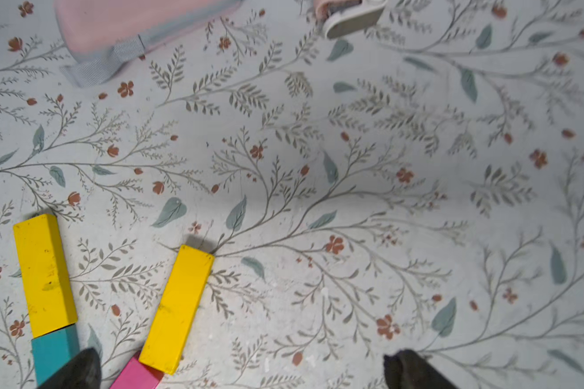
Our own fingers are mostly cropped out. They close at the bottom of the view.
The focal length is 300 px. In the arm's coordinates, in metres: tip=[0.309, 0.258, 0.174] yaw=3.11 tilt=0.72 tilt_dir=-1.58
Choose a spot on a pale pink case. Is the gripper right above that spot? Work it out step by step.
Pale pink case: at (141, 0)
Spot straight below the gripper: (256, 312)
Error right in the image ≈ -0.106 m
Error up in the image ≈ 0.255 m
Image right, in the arm's axes = (cos(yaw), sin(yaw)) = (cos(3.11), sin(3.11)) = (-1.000, 0.032)
Image up, in the arm's axes = (-sin(yaw), cos(yaw)) = (-0.032, -1.000)
Move = error right × image right + error up × image up = -0.106 × (-1.000, 0.032) + 0.255 × (-0.032, -1.000) = (0.098, -0.258) m
New position = tip + move = (0.309, 0.258) + (0.098, -0.258) = (0.407, 0.000) m
Length of the move = √(0.098² + (-0.258)²) = 0.276 m
Lined up (within 0.02 m)? 0.276 ≥ 0.02, so no
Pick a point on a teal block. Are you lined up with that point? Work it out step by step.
Teal block: at (55, 346)
Spot straight below the gripper: (256, 312)
Error right in the image ≈ -0.159 m
Error up in the image ≈ -0.025 m
Image right, in the arm's axes = (cos(yaw), sin(yaw)) = (cos(3.11), sin(3.11)) = (-1.000, 0.032)
Image up, in the arm's axes = (-sin(yaw), cos(yaw)) = (-0.032, -1.000)
Move = error right × image right + error up × image up = -0.159 × (-1.000, 0.032) + (-0.025) × (-0.032, -1.000) = (0.160, 0.020) m
New position = tip + move = (0.309, 0.258) + (0.160, 0.020) = (0.469, 0.278) m
Length of the move = √(0.160² + 0.020²) = 0.161 m
Lined up (within 0.02 m)? 0.161 ≥ 0.02, so no
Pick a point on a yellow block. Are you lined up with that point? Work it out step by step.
Yellow block: at (191, 269)
Spot straight below the gripper: (256, 312)
Error right in the image ≈ -0.054 m
Error up in the image ≈ 0.032 m
Image right, in the arm's axes = (cos(yaw), sin(yaw)) = (cos(3.11), sin(3.11)) = (-1.000, 0.032)
Image up, in the arm's axes = (-sin(yaw), cos(yaw)) = (-0.032, -1.000)
Move = error right × image right + error up × image up = -0.054 × (-1.000, 0.032) + 0.032 × (-0.032, -1.000) = (0.053, -0.034) m
New position = tip + move = (0.309, 0.258) + (0.053, -0.034) = (0.362, 0.224) m
Length of the move = √(0.053² + (-0.034)²) = 0.063 m
Lined up (within 0.02 m)? 0.063 ≥ 0.02, so no
